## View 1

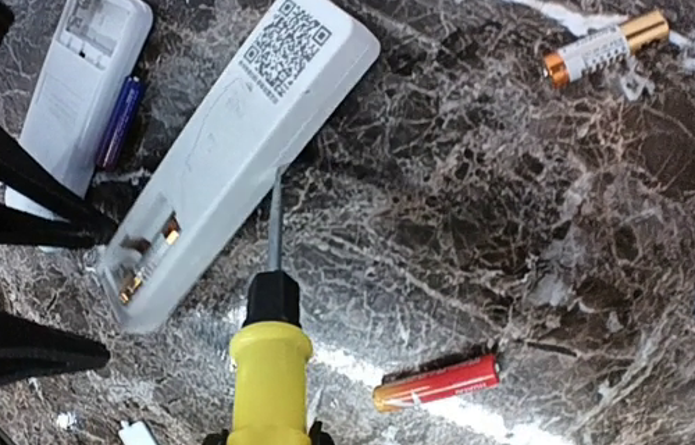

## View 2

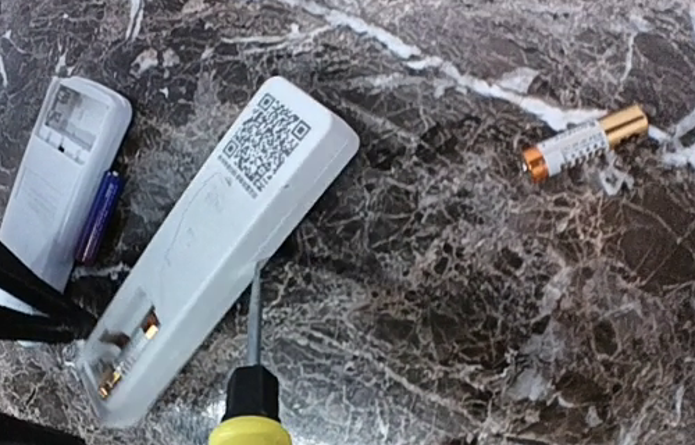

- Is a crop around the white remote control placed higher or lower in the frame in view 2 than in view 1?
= lower
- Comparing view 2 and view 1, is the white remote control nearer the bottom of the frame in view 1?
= no
